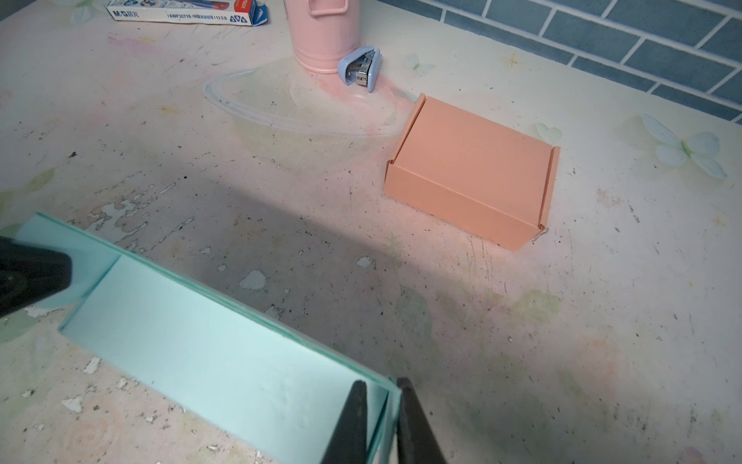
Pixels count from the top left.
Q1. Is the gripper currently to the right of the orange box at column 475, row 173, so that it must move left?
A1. nope

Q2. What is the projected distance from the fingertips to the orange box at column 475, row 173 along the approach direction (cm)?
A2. 18.9 centimeters more.

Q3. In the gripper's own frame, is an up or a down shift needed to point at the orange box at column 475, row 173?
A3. In the tool frame, pointing straight at the orange box at column 475, row 173 requires the gripper to move up.

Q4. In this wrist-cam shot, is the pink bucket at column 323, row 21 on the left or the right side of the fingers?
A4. The pink bucket at column 323, row 21? left.

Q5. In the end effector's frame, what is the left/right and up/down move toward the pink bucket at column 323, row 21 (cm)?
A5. Shift 5.8 centimeters to the left and 16.4 centimeters up.

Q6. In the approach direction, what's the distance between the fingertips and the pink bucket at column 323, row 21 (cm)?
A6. Roughly 31.3 centimeters.

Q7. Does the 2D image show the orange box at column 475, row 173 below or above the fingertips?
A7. The orange box at column 475, row 173 appears above the fingertips in the 2D image.

